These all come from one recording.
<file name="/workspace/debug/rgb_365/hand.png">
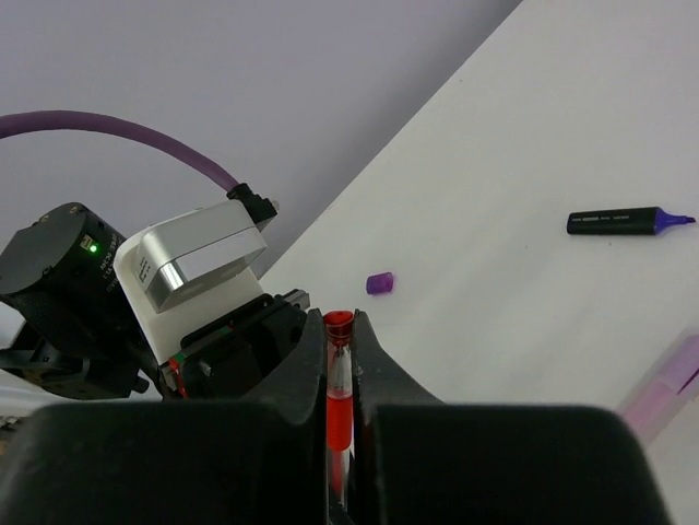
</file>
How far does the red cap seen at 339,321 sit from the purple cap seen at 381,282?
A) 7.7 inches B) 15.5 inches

B

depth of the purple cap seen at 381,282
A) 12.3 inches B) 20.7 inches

B

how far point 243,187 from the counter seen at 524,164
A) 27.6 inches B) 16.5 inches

B

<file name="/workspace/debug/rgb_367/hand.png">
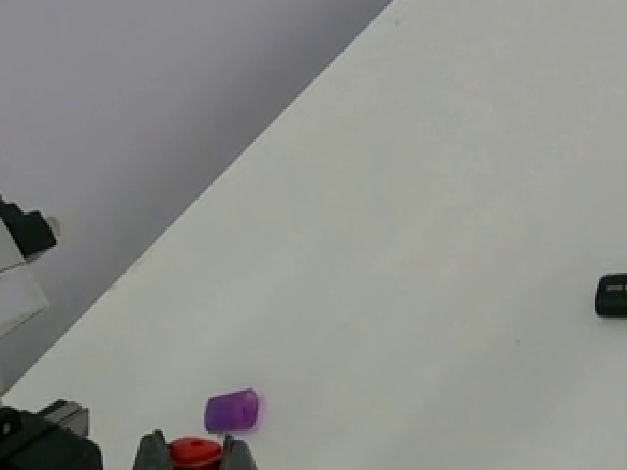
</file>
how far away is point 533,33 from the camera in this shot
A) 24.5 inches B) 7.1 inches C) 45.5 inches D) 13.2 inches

A

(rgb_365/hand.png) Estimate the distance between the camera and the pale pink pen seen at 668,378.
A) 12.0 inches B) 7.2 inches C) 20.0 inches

A

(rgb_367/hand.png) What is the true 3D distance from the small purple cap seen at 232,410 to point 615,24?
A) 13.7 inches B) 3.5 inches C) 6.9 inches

A

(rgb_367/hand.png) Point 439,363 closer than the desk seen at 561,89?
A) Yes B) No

A

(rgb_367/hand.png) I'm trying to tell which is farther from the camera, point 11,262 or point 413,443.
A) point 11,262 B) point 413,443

B

